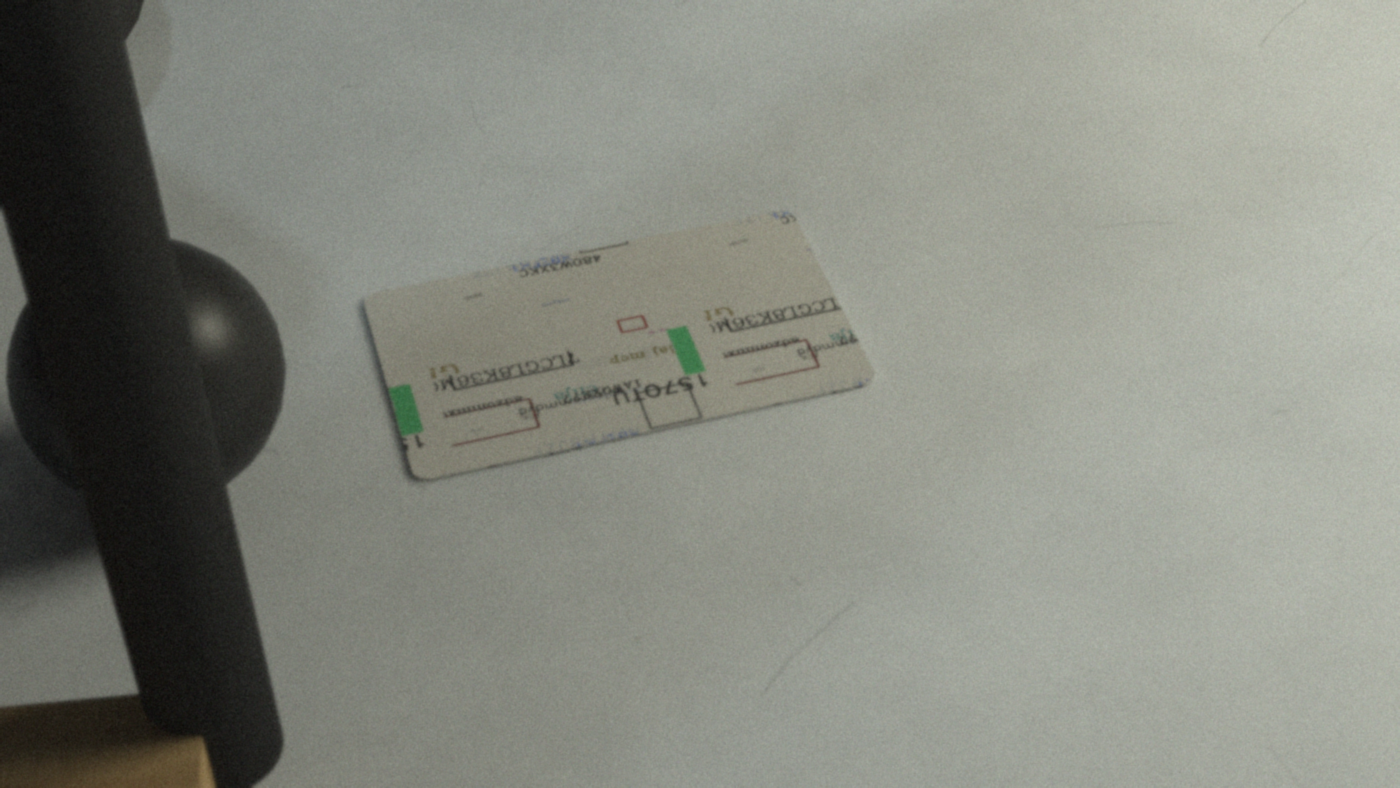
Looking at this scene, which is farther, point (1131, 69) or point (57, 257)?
point (1131, 69)

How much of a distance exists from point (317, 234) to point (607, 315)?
65 mm

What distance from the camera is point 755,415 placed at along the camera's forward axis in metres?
0.441

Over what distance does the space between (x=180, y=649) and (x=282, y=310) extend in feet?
0.402

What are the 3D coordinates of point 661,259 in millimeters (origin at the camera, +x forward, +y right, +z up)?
(474, -7, 26)

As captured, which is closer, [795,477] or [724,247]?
[795,477]

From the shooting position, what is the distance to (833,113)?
1.669 ft

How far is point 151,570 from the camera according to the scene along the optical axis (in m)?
0.346

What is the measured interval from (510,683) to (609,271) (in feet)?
0.343

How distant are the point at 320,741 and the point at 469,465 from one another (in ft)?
0.212

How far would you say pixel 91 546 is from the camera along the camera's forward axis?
422 millimetres

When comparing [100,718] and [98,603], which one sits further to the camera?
[98,603]

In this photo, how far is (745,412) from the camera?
44.1cm

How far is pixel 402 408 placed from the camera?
1.457 feet

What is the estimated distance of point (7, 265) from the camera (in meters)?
0.481

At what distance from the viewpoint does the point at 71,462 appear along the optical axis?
404 millimetres

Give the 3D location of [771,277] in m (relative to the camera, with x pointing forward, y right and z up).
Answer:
(0.468, 0.014, 0.022)
